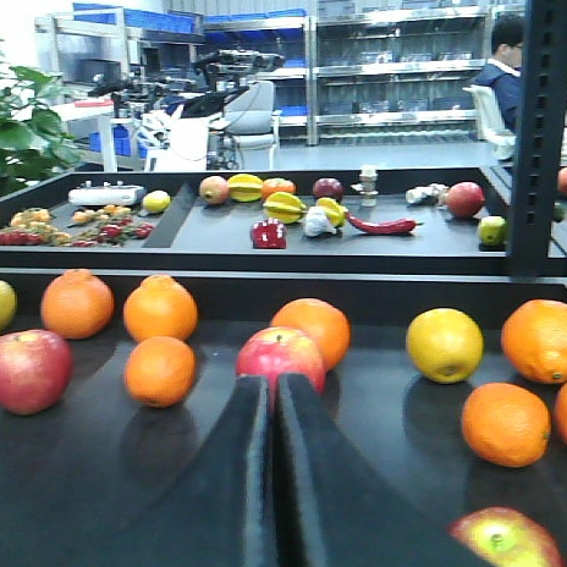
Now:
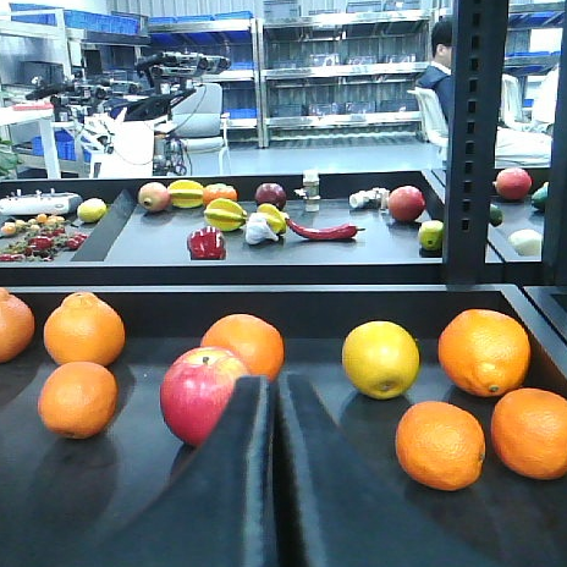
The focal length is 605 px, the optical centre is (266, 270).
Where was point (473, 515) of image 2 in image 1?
[537, 491]
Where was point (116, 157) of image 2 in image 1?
[171, 152]
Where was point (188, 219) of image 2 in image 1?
[247, 211]
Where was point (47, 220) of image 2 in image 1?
[114, 210]
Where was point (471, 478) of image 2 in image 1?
[536, 455]
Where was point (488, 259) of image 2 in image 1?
[550, 254]
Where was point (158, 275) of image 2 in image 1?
[224, 262]
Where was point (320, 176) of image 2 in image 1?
[378, 172]
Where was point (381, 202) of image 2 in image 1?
[439, 198]
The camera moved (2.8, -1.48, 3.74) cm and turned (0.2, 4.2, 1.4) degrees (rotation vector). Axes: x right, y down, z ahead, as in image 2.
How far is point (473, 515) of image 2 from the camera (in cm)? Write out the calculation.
Same point in image 1: (537, 491)
Lens distortion: small
With the camera's turn undone = (537, 491) rotated by (-0.2, -4.2, -1.4) degrees = (491, 481)
Parallax in y = 481 - 515 = -34 px
Pixels from centre = 481 - 270 = 211 px
Depth = (focal length × move down - pixels from centre × move ahead) / parallax = (605 × (-1.48) - 211 × 3.74) / (-34) = (-895.4 - 789.14) / (-34) = -1684.54 / (-34) = 49.5 cm
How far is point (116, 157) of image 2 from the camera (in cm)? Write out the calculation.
Same point in image 1: (171, 152)
Lens distortion: small
With the camera's turn undone = (171, 152) rotated by (-0.2, -4.2, -1.4) degrees = (122, 155)
Parallax in x = 122 - 116 = 6 px, too small to triangulate
Estimated depth ≈ 343.3 cm
